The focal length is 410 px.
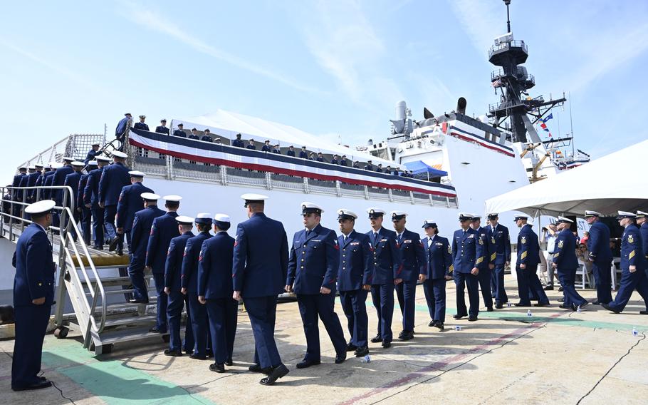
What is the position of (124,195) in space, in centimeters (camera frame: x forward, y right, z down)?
(626, -304, -10)

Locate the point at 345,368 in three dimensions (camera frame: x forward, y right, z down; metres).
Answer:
(4.19, 0.22, 1.69)

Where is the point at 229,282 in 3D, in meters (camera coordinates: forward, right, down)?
(4.44, -1.02, 0.86)

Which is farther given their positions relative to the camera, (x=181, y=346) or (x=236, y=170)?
(x=236, y=170)

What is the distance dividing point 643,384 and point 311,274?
120 inches

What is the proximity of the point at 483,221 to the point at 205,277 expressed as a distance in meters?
23.6

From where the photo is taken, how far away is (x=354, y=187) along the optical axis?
18469 millimetres

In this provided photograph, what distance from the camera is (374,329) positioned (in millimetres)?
6297

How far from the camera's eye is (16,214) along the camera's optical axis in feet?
31.1

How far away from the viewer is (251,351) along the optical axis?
5117 millimetres

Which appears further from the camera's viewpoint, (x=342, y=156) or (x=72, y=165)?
(x=342, y=156)

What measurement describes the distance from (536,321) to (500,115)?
39338mm

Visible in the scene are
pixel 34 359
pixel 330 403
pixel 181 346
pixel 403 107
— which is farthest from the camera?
pixel 403 107

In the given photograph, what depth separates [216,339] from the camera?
427cm

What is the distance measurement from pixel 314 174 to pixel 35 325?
512 inches

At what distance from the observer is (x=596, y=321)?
6.32 meters

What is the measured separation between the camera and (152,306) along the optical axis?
7.00 m

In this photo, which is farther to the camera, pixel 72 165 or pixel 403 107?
pixel 403 107

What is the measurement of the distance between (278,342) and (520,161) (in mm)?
31564

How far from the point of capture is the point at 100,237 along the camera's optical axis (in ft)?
24.2

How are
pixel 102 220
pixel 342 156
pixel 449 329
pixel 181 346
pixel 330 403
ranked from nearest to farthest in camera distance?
pixel 330 403 < pixel 181 346 < pixel 449 329 < pixel 102 220 < pixel 342 156

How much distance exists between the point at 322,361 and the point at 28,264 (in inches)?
121

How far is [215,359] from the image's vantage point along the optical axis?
4.20 m
